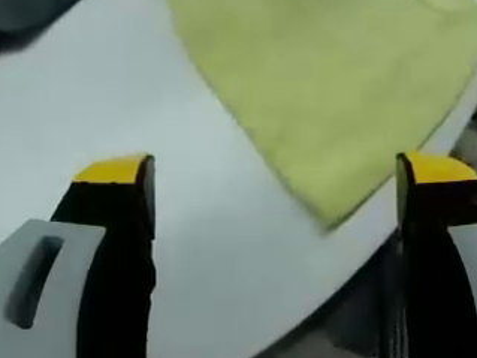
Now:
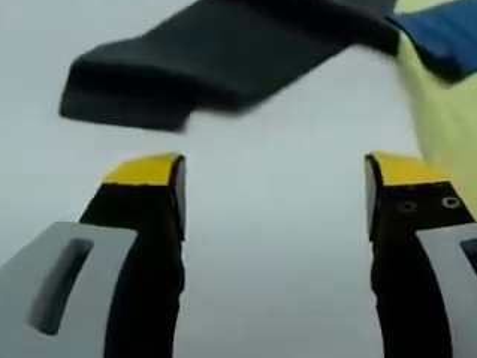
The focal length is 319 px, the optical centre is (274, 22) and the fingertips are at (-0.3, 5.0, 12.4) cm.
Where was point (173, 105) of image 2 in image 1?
out of view
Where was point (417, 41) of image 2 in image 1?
out of view
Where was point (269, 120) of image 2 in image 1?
[48, 45]
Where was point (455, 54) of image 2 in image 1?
out of view
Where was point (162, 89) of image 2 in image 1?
out of view
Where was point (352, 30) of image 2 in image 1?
out of view
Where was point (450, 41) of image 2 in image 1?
out of view
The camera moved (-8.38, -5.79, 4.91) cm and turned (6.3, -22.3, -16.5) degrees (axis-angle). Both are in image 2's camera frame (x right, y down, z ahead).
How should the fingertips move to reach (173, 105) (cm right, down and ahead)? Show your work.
Match in image 1: out of view, so can't triangulate
Depth by eye: about 18.8 cm
Right of the camera: about -6.3 cm
Down from the camera: about 5.2 cm
From the fingertips = (right, down, depth) - fingertips = (-6.3, 5.2, 18.8) - (-0.3, 5.0, 12.4) = (-6.0, 0.2, 6.4) cm
If I closed now, would that point be between the fingertips? no
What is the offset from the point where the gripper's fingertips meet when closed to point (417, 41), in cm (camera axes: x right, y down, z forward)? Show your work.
Match in image 1: out of view, so can't triangulate
Depth by eye: about 25.8 cm
Right of the camera: about 12.5 cm
Down from the camera: about 1.6 cm
From the fingertips = (right, down, depth) - fingertips = (12.5, 1.6, 25.8) - (-0.3, 5.0, 12.4) = (12.8, -3.4, 13.4) cm
If I closed now, would that point be between the fingertips? no
